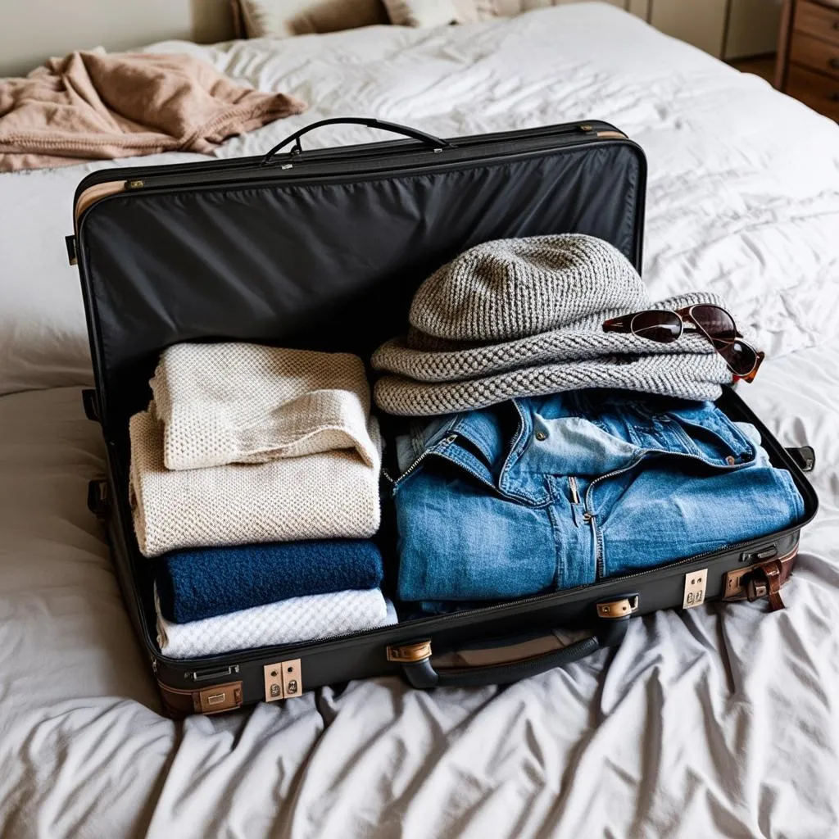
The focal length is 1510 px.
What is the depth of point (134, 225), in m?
1.27
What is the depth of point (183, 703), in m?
1.17
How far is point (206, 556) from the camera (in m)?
1.16
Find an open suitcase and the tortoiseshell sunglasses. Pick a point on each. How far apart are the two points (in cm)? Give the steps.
Open suitcase: at (354, 301), depth ≈ 136.6 cm
Tortoiseshell sunglasses: at (699, 323), depth ≈ 131.3 cm
Offset in the image plane ≈ 30.4 cm
Depth offset = 136.6 - 131.3 = 5.3 cm
Total distance = √(offset in the image plane² + depth offset²) = √(30.4² + 5.3²) = 30.9 cm
